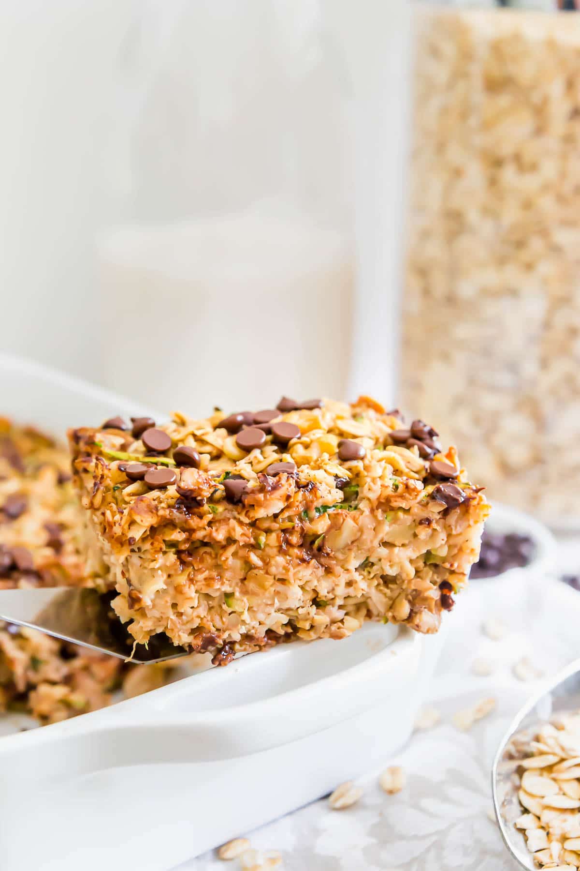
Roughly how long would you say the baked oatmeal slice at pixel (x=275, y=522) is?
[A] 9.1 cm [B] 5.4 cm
[A]
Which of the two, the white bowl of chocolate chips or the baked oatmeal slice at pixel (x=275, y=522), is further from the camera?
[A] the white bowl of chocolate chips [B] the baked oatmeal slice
[A]
